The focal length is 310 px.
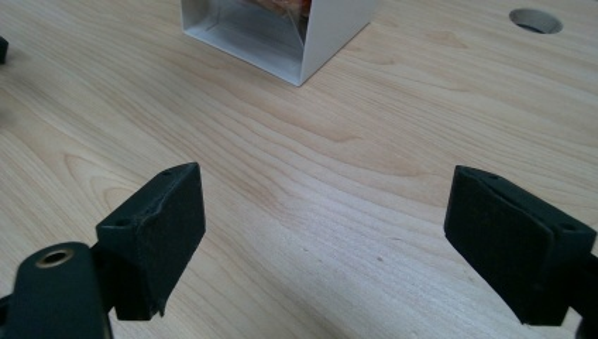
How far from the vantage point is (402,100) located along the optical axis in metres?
0.238

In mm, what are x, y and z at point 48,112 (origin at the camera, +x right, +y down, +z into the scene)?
(-186, -42, 227)

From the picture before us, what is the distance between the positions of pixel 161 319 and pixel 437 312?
13.6 cm

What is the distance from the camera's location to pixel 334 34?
252 millimetres

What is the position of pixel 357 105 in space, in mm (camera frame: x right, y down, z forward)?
(45, -49, 235)

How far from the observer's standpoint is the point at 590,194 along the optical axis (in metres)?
0.192

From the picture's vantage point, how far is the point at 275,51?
26.9cm

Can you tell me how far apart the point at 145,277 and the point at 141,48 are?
267 millimetres

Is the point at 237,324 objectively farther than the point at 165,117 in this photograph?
No

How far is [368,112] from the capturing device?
230 millimetres

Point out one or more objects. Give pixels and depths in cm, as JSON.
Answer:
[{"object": "white box", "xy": [332, 43], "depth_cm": 25.4}]

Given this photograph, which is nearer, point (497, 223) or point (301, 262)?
point (497, 223)

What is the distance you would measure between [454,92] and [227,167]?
187 millimetres

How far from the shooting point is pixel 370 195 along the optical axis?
0.189m

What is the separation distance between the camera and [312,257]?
16.6cm

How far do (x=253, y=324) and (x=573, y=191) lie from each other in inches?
8.30

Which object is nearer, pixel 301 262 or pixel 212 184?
pixel 301 262

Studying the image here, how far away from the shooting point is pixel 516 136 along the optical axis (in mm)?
219
